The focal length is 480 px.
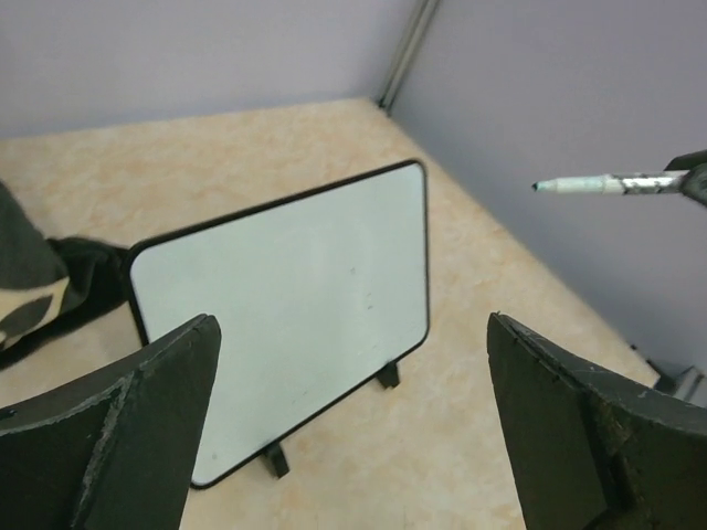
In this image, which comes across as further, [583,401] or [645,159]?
[645,159]

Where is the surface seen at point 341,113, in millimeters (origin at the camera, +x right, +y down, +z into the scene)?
(-21, -278, 873)

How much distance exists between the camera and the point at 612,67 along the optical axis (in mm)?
680

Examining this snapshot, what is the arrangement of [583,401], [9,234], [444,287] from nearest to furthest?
[583,401] → [9,234] → [444,287]

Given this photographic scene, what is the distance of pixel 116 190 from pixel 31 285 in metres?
0.21

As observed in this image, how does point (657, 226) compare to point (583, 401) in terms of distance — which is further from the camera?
point (657, 226)

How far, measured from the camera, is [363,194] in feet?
1.38

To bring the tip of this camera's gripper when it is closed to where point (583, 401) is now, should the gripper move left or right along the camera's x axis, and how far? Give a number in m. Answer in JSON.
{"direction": "right", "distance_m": 0.044}

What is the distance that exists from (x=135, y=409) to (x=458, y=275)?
62.7 cm

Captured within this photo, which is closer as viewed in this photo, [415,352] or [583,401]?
[583,401]

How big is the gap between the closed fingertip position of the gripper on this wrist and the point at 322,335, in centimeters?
27.9

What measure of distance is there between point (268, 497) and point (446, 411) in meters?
0.22

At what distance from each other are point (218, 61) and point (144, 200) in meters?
0.25

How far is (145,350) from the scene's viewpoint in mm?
114

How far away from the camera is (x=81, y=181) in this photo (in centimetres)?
56.1

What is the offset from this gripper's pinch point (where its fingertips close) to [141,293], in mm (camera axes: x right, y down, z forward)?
(-134, -1, 153)

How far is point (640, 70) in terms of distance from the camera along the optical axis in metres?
0.66

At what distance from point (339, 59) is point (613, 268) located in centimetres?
58.3

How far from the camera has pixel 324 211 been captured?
393 millimetres

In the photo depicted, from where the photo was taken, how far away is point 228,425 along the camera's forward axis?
37.5cm

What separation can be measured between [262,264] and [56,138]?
16.23 inches

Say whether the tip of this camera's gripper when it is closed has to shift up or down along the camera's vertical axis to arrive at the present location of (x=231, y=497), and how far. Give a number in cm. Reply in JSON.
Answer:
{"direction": "down", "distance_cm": 17.6}

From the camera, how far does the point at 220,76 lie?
70.8 centimetres

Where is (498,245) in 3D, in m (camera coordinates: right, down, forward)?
(0.235, -0.031, 0.772)

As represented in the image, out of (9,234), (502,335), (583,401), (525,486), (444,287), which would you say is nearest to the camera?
(583,401)

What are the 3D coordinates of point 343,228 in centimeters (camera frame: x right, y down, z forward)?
(-0.9, -3.2, 41.2)

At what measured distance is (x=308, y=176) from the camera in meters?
0.72
